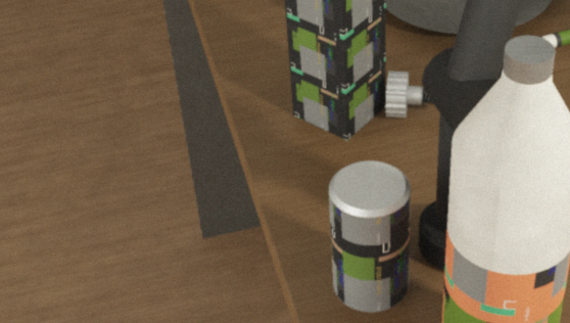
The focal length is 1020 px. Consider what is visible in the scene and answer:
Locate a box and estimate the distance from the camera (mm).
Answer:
(336,28), 963 mm

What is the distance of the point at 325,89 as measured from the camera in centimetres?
102.6

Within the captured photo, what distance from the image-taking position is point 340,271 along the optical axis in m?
0.859

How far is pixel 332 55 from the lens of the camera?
3.245ft

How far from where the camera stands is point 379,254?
826mm

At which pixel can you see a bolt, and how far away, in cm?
[402,94], 103.9 cm

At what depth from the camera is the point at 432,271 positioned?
2.983 ft

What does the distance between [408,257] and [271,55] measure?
0.391 m

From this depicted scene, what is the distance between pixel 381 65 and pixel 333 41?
0.087 m

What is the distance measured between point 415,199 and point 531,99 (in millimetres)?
357

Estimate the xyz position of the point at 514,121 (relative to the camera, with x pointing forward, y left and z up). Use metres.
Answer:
(0.636, -0.143, 0.025)

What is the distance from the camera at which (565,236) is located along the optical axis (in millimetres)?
688

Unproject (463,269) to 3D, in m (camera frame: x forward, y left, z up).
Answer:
(0.719, -0.125, -0.076)

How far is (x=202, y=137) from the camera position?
1931 mm

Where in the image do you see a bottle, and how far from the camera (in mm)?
(511, 225), 666 mm

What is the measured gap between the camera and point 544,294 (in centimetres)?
71.6

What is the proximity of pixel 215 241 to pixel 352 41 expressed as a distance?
116.9cm
